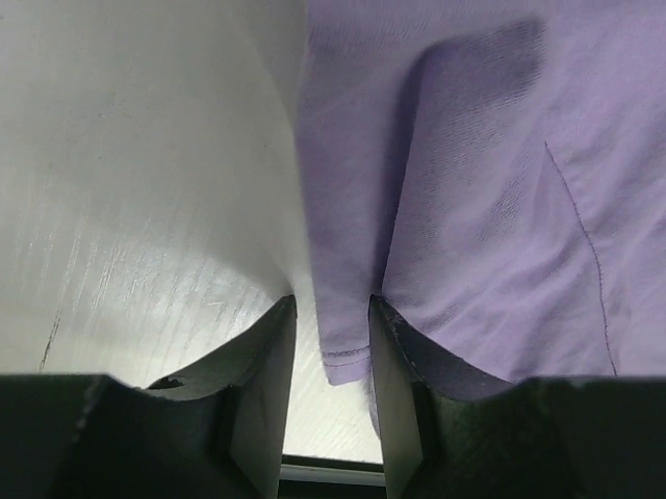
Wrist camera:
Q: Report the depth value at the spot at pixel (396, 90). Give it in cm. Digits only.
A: 11.4
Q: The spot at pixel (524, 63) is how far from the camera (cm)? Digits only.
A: 11.4
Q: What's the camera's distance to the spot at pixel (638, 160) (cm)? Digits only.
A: 14.5
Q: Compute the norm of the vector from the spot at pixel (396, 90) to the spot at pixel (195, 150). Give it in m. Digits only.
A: 0.059
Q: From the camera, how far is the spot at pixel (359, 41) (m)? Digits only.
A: 0.102
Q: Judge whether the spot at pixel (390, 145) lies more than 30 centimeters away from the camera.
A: Nope
